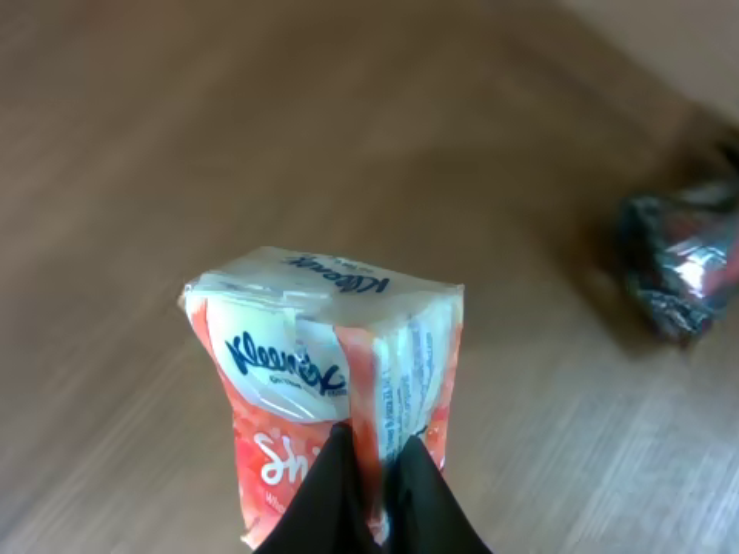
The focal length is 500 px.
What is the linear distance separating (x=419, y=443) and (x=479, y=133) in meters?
0.186

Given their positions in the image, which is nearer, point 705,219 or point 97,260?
point 97,260

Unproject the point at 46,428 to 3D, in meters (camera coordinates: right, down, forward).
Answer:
(-0.116, 0.055, 0.180)

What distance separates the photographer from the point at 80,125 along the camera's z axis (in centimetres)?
20.7

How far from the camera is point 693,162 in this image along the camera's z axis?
25.5 cm

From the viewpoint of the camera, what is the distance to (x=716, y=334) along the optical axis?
9.21 inches

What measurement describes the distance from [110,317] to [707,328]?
26.3 cm

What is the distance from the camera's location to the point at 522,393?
21.2 centimetres

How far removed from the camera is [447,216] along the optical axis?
225mm

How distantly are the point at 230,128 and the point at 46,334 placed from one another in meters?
0.109

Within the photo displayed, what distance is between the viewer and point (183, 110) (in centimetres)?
21.6

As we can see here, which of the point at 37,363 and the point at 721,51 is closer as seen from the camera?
the point at 37,363

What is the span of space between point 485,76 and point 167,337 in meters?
0.191

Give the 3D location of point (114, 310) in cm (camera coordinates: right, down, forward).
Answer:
(-9.8, 1.3, 19.3)

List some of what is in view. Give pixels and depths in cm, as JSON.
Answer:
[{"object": "dark crumpled wrapper", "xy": [690, 263], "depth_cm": 21.8}, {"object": "red-and-white Kleenex tissue pack", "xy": [328, 377], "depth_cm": 8.5}]

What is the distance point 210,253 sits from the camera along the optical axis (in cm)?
20.4

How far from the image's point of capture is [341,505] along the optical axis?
0.068 metres

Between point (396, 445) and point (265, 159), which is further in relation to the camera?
point (265, 159)
